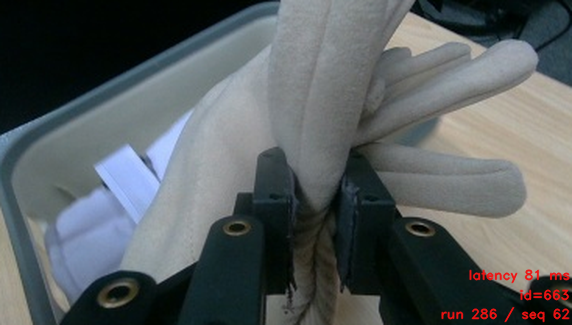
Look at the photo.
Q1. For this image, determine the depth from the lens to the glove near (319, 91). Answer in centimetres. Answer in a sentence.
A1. The glove near (319, 91) lies at roughly 7.9 centimetres from the camera.

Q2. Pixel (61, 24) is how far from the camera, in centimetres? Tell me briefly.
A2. The distance between the lens and pixel (61, 24) is 43.9 centimetres.

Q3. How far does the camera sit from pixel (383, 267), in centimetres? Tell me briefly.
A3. In camera coordinates, pixel (383, 267) has a depth of 7.4 centimetres.

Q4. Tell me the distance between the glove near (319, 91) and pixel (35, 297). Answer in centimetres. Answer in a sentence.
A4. The estimated distance from pixel (35, 297) to the glove near (319, 91) is 20.4 centimetres.

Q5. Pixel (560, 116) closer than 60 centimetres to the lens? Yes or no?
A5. yes

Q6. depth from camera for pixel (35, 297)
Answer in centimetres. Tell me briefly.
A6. The camera's distance to pixel (35, 297) comes out to 18.4 centimetres.

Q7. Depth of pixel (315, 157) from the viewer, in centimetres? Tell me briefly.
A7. The z-distance from the camera to pixel (315, 157) is 8.7 centimetres.

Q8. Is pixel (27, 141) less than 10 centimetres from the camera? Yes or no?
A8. no

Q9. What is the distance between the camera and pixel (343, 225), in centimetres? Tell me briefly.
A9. The camera sees pixel (343, 225) at a depth of 8.5 centimetres.

